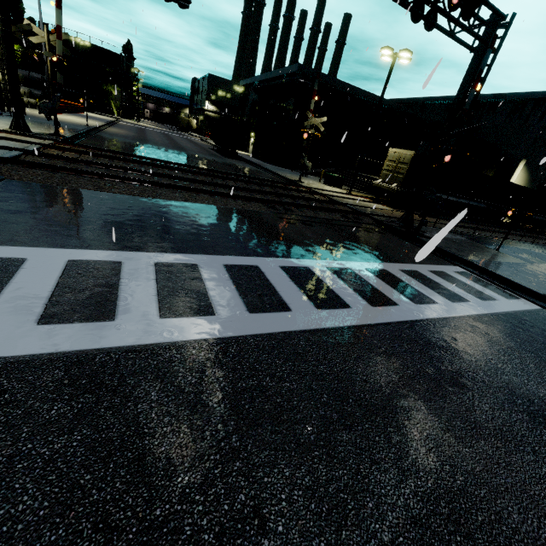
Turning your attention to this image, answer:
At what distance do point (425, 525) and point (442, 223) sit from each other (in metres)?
19.5

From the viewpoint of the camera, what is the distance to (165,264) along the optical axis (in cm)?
549

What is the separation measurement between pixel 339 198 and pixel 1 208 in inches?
679

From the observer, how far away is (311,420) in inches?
119

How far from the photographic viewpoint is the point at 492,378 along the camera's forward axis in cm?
449

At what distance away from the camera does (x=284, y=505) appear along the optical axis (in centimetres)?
225

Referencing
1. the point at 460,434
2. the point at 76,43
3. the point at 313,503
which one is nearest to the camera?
the point at 313,503

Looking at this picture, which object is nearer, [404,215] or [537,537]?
[537,537]

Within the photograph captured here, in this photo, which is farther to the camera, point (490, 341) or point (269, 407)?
point (490, 341)

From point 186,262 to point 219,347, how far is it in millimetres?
2636

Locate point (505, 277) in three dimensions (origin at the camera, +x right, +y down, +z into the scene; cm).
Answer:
(809, 16, 950)

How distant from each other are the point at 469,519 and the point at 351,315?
126 inches

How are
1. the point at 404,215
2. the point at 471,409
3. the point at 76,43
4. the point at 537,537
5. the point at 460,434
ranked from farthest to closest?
the point at 76,43 → the point at 404,215 → the point at 471,409 → the point at 460,434 → the point at 537,537

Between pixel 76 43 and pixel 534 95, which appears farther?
pixel 76 43

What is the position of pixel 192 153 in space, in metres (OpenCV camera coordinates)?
(-8.13, -12.08, 27.52)

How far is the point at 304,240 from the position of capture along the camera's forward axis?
30.0 ft

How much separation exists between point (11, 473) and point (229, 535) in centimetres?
169

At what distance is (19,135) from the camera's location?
13.1 metres

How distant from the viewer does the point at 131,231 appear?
21.5 feet

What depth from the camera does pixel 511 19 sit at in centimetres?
1090

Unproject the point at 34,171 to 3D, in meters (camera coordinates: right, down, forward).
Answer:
(-7.59, -3.24, 8.69)

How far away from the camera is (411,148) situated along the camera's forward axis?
111 feet

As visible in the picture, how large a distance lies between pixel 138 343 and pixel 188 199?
7994mm
